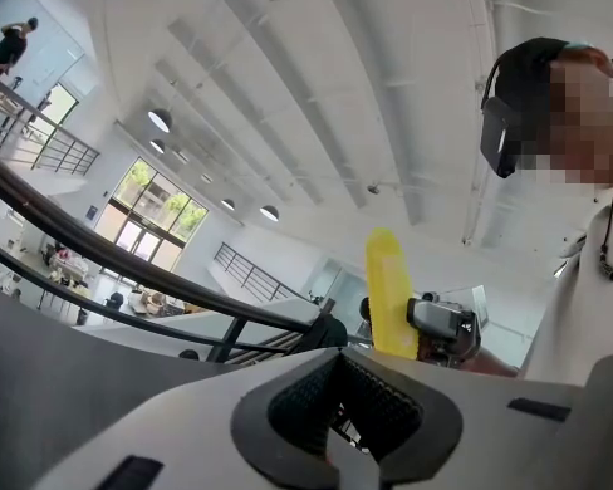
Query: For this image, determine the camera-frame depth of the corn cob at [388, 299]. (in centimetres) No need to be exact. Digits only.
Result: 19
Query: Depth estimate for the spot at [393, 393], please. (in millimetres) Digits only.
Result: 58
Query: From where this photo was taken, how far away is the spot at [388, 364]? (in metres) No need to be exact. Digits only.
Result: 0.08
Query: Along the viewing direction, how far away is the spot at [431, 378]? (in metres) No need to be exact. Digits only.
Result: 0.06
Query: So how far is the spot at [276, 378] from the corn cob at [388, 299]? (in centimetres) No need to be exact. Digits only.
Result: 15
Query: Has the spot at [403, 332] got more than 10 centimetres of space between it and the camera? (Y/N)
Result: Y.
